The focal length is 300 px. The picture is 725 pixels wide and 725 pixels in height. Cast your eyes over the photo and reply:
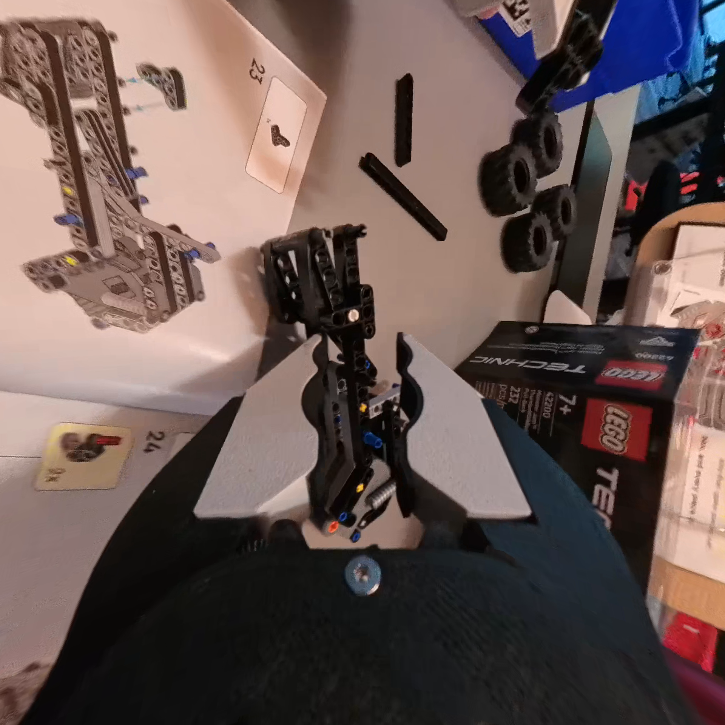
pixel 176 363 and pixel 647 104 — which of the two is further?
pixel 647 104

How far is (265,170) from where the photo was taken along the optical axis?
0.159 metres

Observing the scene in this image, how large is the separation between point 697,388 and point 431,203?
26.2 cm

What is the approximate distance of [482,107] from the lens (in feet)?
0.863

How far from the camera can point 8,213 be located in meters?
0.107

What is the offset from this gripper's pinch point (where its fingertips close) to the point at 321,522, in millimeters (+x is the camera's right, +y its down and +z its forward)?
(-24, 109, 27)

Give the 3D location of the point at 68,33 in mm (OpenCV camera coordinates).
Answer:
(-108, -121, 112)

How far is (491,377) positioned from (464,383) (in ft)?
0.523

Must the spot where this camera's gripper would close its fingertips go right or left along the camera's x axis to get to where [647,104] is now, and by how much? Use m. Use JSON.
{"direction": "right", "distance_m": 2.610}

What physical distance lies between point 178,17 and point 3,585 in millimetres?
239

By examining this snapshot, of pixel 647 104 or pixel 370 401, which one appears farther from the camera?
pixel 647 104

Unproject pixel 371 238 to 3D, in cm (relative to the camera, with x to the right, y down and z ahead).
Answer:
(0.6, -8.3, 20.4)

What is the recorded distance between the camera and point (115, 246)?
125 millimetres

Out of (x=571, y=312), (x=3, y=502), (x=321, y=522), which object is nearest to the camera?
(x=3, y=502)

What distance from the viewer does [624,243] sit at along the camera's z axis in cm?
210.7

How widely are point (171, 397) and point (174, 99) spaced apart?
13.2 cm

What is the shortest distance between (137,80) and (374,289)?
0.147 meters

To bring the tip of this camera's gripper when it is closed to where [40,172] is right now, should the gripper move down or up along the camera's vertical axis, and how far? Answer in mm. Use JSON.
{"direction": "up", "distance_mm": 55}

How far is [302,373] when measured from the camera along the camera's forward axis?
103 mm

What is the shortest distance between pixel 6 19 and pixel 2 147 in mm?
43

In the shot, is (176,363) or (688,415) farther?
(688,415)

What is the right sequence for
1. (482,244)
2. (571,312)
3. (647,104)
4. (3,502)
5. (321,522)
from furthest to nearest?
(647,104) → (571,312) → (482,244) → (321,522) → (3,502)

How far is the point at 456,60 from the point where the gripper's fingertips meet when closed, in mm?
249

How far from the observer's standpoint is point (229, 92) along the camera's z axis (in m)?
0.145

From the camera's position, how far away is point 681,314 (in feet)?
0.834

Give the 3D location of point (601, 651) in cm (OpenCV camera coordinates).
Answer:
(3.3, 4.0, 4.2)

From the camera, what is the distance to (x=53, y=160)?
4.42 inches
